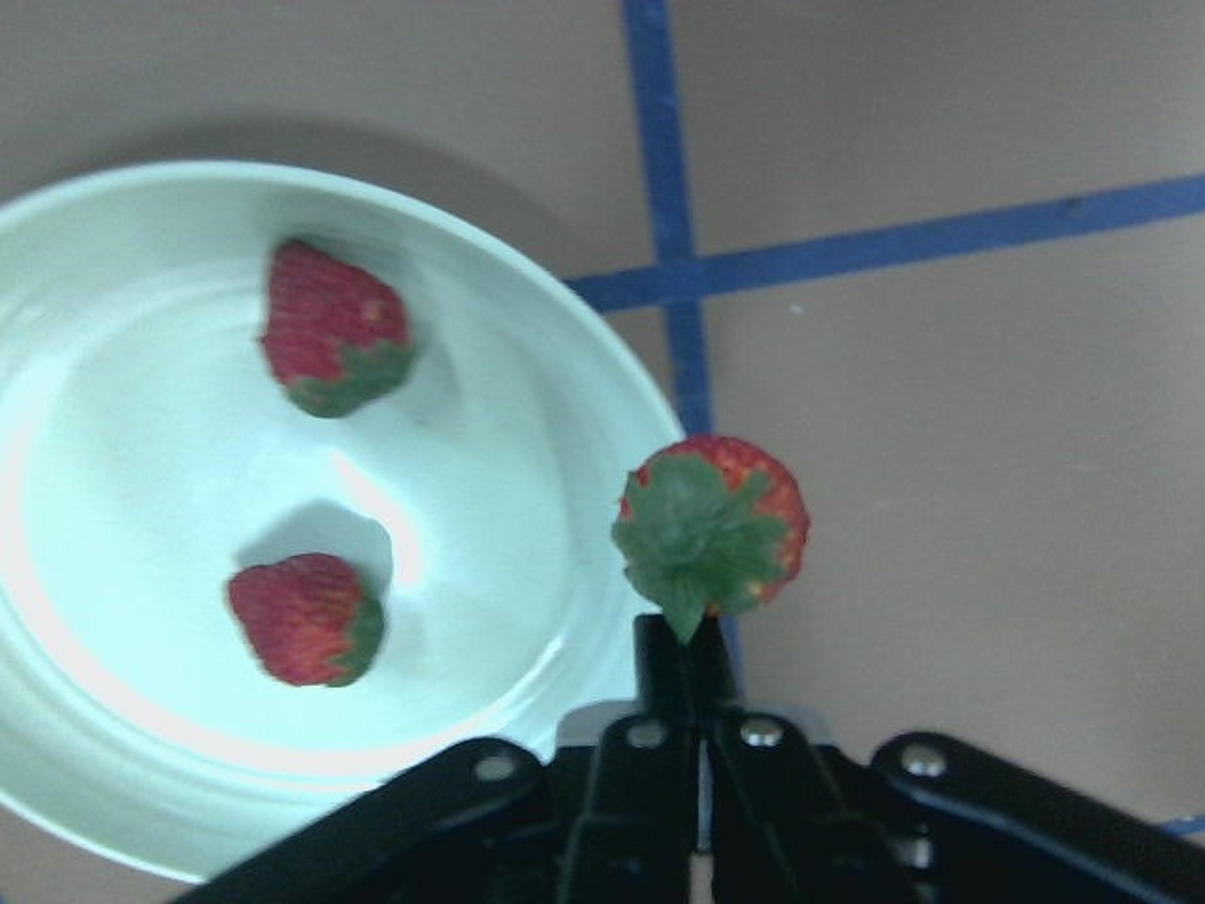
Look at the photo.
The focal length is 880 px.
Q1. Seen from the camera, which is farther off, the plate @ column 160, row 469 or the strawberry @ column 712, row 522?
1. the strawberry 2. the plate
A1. 2

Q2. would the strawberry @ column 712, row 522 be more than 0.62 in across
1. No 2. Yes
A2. 2

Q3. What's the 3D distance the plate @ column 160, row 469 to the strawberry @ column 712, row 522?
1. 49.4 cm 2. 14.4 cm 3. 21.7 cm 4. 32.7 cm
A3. 2

